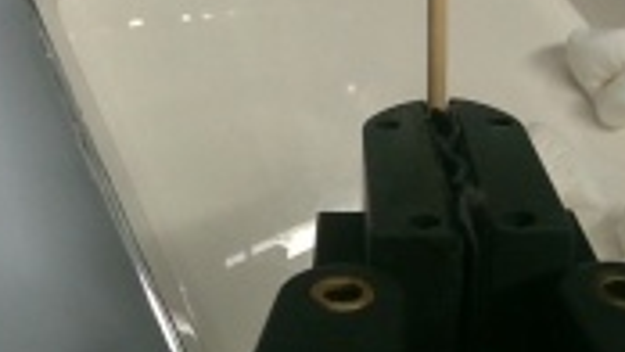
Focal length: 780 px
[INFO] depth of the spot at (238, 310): 15.0cm.
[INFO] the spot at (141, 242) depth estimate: 14.8cm.
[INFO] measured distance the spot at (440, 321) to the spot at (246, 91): 11.0cm.
